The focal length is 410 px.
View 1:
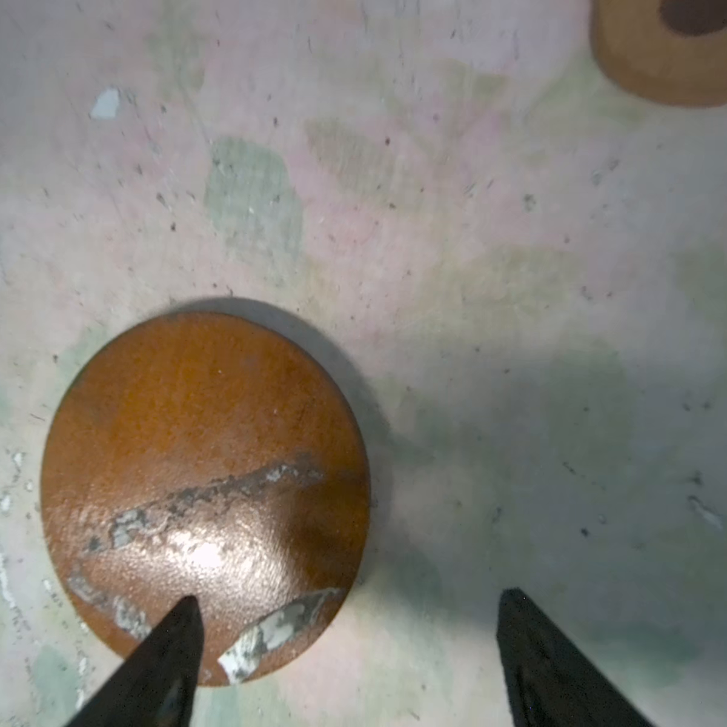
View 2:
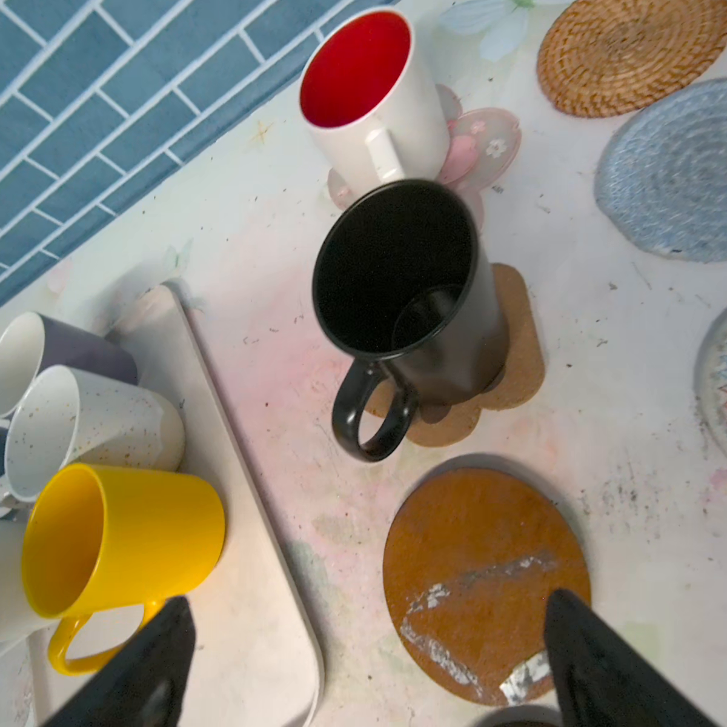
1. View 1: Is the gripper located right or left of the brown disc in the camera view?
right
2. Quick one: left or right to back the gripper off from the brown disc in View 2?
left
